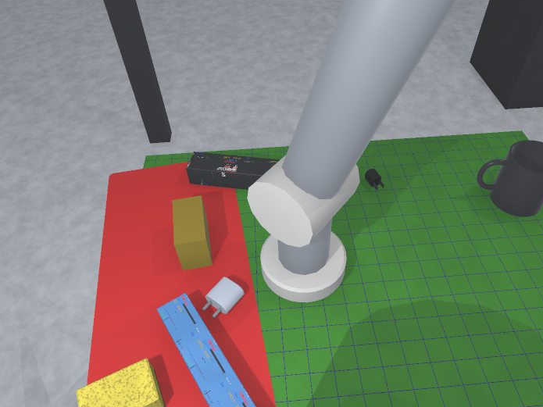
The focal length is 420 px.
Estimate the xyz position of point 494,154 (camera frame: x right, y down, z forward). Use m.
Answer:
(0.441, -0.097, 0.813)

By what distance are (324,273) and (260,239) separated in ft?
0.456

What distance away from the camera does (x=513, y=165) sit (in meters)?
0.658

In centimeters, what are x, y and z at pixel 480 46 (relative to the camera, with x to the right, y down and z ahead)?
(113.9, -85.4, 224.7)

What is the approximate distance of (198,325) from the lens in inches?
21.80

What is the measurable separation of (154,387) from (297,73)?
2.125 m

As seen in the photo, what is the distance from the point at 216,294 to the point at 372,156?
420 mm

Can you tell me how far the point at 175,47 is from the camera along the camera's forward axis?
2.644m

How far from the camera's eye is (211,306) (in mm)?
615

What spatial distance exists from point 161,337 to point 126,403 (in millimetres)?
106

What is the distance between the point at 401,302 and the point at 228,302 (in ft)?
0.816

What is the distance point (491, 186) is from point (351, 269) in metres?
0.300

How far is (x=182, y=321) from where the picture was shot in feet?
1.834

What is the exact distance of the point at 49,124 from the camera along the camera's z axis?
2.133 m

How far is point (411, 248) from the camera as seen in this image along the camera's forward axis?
2.192ft

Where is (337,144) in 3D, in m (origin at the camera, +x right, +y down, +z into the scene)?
(0.062, -0.056, 0.398)

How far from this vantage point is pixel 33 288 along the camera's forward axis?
147.6 cm

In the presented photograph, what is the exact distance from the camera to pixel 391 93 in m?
0.347
